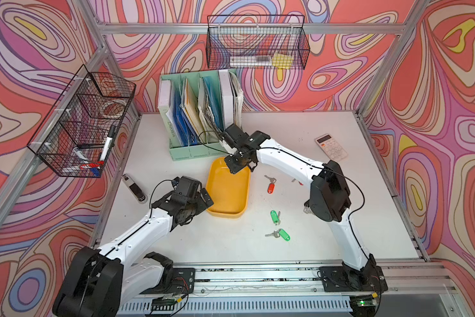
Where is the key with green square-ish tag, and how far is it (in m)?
(280, 232), 0.847 m
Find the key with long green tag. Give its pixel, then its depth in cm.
(275, 216), 88.9 cm
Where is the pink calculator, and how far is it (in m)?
(328, 142), 1.088 m
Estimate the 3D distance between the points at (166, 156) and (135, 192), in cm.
19.3
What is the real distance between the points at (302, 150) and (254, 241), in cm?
46.5
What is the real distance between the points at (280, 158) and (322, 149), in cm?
52.9
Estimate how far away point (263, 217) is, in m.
0.887
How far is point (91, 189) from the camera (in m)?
0.884
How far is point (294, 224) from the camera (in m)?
0.866
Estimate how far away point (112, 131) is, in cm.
70.3
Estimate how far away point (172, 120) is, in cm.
90.5
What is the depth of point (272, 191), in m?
0.947
